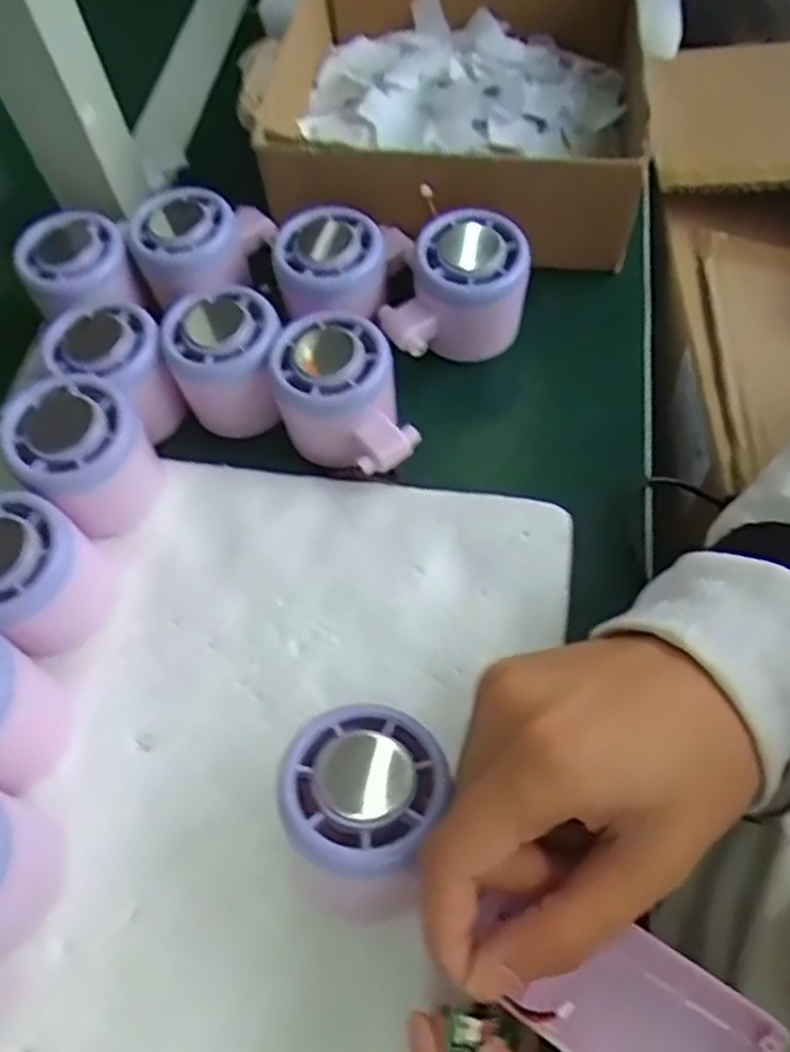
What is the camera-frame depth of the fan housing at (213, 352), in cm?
38.6
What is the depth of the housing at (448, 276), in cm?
39.8
